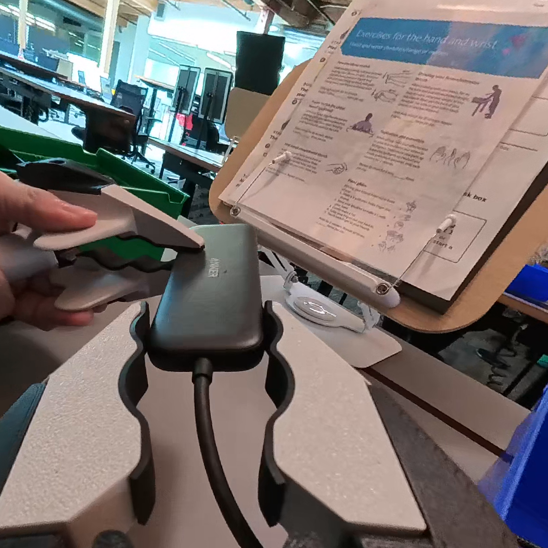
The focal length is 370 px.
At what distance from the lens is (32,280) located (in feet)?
0.652

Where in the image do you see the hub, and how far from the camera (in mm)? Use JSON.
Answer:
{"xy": [207, 292], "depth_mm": 142}

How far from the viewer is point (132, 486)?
6.1 centimetres

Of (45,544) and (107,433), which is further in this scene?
(107,433)

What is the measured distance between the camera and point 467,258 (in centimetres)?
37.5

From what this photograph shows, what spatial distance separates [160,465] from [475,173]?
1.240ft

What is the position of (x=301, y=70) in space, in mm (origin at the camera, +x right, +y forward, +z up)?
(26, 531, 246)

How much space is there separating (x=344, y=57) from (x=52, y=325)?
0.466 meters

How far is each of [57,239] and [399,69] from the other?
0.435m

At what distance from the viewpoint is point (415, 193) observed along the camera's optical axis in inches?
16.32

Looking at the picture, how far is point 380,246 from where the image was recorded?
39.9 cm

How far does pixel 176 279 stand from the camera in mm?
153

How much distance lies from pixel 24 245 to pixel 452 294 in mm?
338

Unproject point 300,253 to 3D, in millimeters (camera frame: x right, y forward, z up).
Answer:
(23, 410, 18)

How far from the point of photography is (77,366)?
8.7 cm

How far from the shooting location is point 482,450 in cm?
37.6
